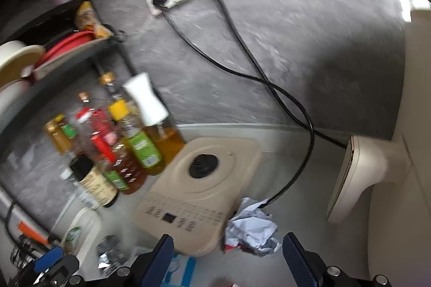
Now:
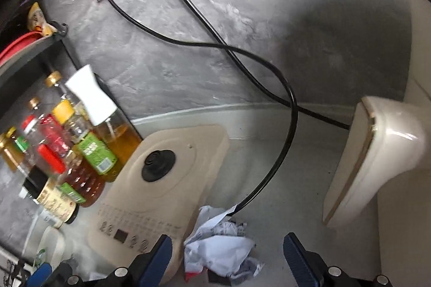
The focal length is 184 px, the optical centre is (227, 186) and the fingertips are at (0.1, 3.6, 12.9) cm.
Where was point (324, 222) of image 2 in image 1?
[327, 218]
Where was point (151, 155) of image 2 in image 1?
[198, 157]
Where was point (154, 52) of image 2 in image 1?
[205, 72]
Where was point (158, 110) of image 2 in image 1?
[202, 120]
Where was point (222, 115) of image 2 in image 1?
[257, 132]
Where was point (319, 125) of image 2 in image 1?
[332, 147]
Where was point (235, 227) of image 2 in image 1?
[264, 215]
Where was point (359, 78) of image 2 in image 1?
[366, 112]
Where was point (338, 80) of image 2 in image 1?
[351, 112]
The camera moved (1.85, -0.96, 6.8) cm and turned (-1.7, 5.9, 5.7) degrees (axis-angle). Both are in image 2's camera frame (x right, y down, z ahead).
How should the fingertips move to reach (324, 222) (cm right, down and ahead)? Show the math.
Match in image 1: (327, 218)
Lens distortion: noticeable, but triangulation still works here
Corrected for the turn = (327, 218) rotated by (1.7, -5.9, -5.7) degrees = (306, 202)
Disparity in y = 202 - 222 = -20 px
Pixels from centre = 202 - 186 = 16 px
Depth = (focal length * move down - pixels from centre * move ahead) / disparity = (184 * (-0.96) - 16 * 6.8) / (-20) = (-176.64 - 108.8) / (-20) = -285.44 / (-20) = 14.3 cm
Right of the camera ~ 8.5 cm
Down from the camera ~ 3.2 cm
Offset = (right, down, depth) - fingertips = (8.5, 3.2, 14.3) - (0.1, 3.6, 12.9) = (8.4, -0.4, 1.4) cm
If I closed now, would that point be between the fingertips? no
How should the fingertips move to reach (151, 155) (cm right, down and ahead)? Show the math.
Match in image 1: (198, 157)
Lens distortion: too large to triangulate
Depth by eye ~ 23.4 cm
Right of the camera ~ -10.4 cm
Down from the camera ~ -4.2 cm
Offset = (right, down, depth) - fingertips = (-10.4, -4.2, 23.4) - (0.1, 3.6, 12.9) = (-10.5, -7.8, 10.5) cm
If I closed now, would that point be between the fingertips? no
